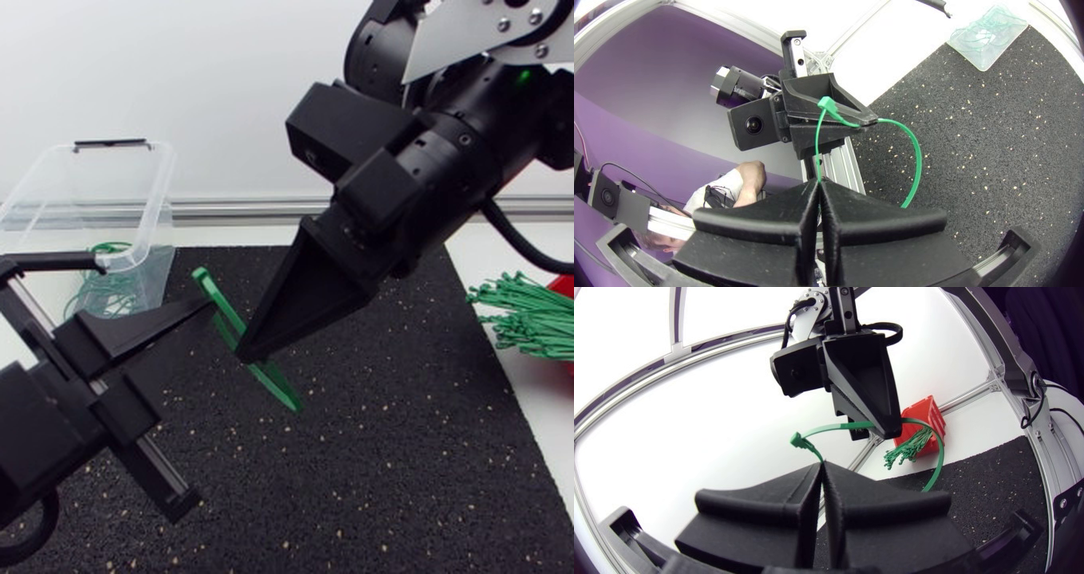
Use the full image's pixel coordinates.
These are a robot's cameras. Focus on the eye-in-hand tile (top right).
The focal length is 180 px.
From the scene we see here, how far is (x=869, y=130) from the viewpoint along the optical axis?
1.439 feet

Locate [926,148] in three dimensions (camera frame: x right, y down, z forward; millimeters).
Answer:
(204, 28, 310)

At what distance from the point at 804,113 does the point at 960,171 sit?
0.286m

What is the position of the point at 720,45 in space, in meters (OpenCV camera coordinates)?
(-1.413, -1.238, 2.022)

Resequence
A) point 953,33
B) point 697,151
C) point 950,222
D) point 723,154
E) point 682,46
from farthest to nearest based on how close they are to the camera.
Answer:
point 682,46 > point 723,154 > point 697,151 > point 953,33 > point 950,222

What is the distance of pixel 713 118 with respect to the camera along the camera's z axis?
148.5cm

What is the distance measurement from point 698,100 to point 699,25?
145.1 centimetres

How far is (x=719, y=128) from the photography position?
148.2 centimetres

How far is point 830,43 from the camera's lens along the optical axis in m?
0.702

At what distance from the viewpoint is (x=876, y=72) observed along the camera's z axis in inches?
19.40

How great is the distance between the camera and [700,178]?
1.228 metres

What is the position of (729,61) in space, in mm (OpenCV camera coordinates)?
(-1210, -971, 2033)

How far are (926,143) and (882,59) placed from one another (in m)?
0.301

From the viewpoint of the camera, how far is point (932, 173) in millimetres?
284

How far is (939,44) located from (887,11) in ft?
1.049

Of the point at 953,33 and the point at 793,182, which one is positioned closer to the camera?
the point at 953,33

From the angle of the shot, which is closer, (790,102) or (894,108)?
(790,102)

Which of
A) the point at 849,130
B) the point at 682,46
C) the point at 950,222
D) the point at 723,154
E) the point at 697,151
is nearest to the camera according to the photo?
the point at 849,130

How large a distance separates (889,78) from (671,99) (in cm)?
172.7

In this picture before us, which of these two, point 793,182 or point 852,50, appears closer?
point 852,50

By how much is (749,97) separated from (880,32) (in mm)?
538

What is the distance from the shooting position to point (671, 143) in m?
1.047

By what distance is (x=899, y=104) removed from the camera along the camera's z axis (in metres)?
0.391
